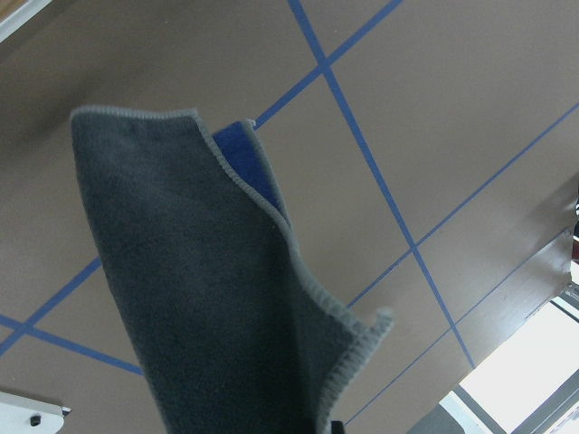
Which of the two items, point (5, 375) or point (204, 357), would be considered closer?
point (204, 357)

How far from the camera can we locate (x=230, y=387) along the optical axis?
19.0 cm

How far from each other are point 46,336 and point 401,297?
0.58 meters

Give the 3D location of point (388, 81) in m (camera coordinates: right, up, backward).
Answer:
(0.113, 0.157, -0.481)

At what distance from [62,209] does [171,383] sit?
0.815 feet

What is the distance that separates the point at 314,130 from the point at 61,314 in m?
0.33

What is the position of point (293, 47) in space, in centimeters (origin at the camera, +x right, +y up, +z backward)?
(0.3, 16.3, -39.8)

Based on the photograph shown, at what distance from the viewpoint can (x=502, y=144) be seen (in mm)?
672

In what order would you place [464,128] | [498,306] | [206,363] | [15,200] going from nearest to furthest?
1. [206,363]
2. [15,200]
3. [464,128]
4. [498,306]

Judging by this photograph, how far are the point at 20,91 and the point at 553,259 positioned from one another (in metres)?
1.21

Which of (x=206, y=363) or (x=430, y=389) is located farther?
(x=430, y=389)

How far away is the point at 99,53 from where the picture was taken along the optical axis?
0.32 meters

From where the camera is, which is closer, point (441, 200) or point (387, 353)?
point (441, 200)

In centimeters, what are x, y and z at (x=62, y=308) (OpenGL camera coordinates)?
(-23.1, -9.1, -42.8)

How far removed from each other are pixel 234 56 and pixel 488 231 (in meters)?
0.64

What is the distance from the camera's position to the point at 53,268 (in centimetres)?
39.8

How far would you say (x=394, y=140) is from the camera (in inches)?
21.30

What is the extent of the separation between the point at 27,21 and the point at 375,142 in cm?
37.5

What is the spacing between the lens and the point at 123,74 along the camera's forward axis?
33.7cm

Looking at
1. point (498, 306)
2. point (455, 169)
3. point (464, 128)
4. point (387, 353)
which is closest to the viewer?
point (464, 128)

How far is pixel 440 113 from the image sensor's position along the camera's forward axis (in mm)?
555

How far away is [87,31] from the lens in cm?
30.8

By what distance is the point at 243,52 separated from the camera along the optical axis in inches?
14.84
